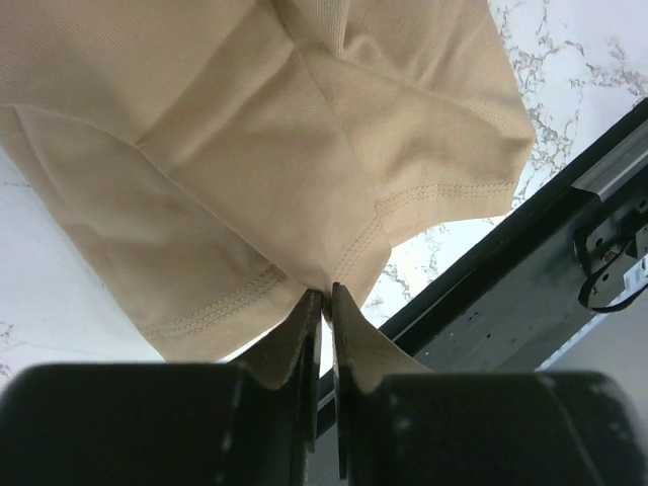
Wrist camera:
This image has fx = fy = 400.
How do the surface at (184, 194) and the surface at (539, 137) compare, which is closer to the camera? The surface at (184, 194)
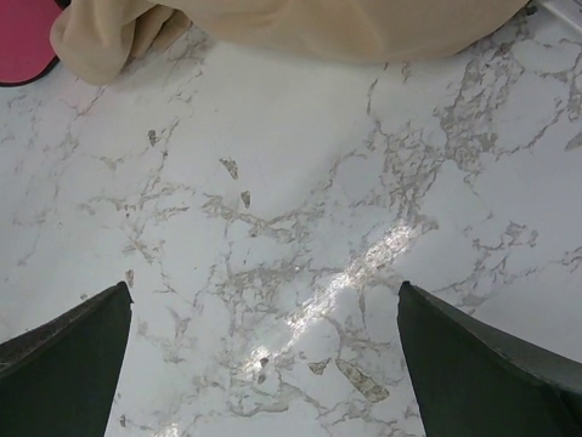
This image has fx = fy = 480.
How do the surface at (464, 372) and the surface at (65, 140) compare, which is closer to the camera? The surface at (464, 372)
